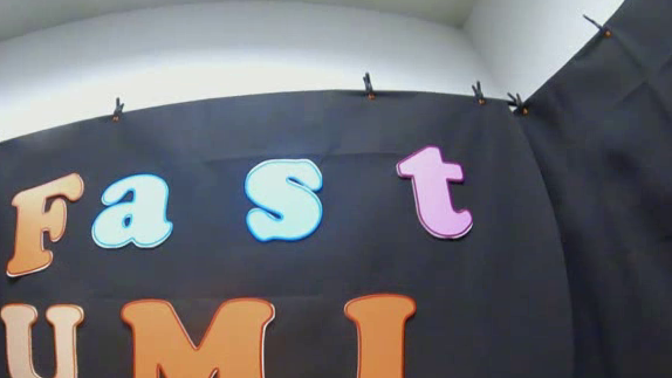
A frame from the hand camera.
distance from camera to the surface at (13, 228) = 34 inches.
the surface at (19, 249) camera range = 33 inches.
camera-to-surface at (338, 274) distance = 33 inches.
